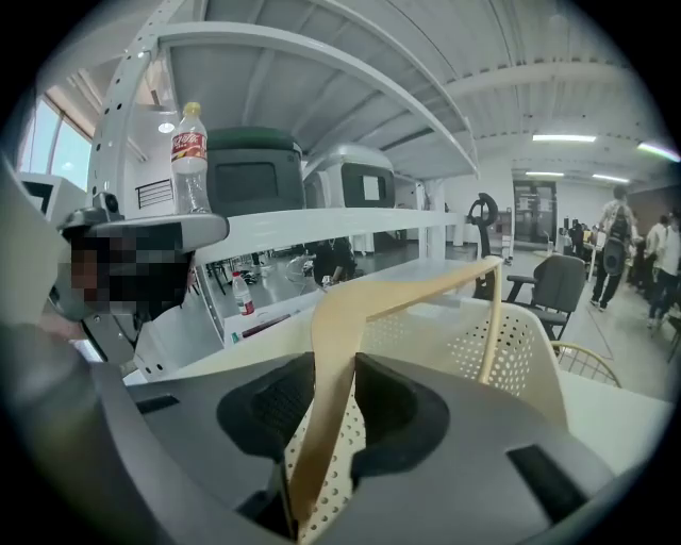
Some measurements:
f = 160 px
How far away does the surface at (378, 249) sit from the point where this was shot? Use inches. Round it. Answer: roughly 156 in
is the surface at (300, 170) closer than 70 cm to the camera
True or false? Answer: true
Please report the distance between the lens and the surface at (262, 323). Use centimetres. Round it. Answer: roughly 60 cm
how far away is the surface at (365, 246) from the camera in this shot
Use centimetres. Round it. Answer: roughly 374 cm
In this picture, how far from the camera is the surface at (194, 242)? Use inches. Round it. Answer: roughly 4 in
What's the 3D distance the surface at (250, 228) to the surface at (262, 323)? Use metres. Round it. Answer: roughly 0.52 m
